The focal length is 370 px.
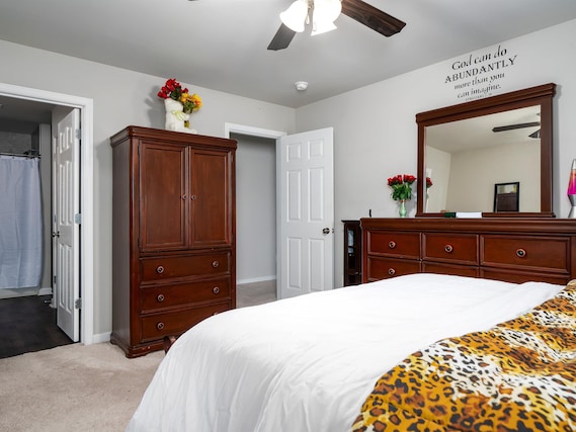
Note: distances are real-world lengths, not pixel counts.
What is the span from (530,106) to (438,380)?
290 centimetres

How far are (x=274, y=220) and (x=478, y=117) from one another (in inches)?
150

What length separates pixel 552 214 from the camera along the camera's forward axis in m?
2.70

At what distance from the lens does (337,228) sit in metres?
4.34

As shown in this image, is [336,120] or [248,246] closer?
[336,120]

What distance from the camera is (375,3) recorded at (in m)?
2.40

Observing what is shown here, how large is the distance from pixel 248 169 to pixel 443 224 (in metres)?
3.81

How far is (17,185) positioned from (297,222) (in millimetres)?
3939

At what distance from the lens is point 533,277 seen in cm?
239

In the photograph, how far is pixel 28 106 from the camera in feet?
14.0

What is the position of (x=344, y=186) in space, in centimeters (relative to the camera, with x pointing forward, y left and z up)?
(429, -65, 34)

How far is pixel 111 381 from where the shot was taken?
2.49m

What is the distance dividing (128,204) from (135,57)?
50.7 inches

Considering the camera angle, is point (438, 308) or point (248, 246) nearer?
point (438, 308)

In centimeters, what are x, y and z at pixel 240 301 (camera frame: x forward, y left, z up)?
(469, 60, -108)

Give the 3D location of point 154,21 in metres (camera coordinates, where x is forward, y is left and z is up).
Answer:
(2.63, 0.94, 1.37)

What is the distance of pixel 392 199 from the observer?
149 inches

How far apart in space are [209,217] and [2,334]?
90.9 inches

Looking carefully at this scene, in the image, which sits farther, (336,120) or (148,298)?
(336,120)

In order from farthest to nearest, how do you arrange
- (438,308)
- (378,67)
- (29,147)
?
(29,147) > (378,67) > (438,308)

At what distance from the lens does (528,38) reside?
287 centimetres

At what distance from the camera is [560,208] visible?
108 inches

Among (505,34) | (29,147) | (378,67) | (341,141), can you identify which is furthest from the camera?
(29,147)
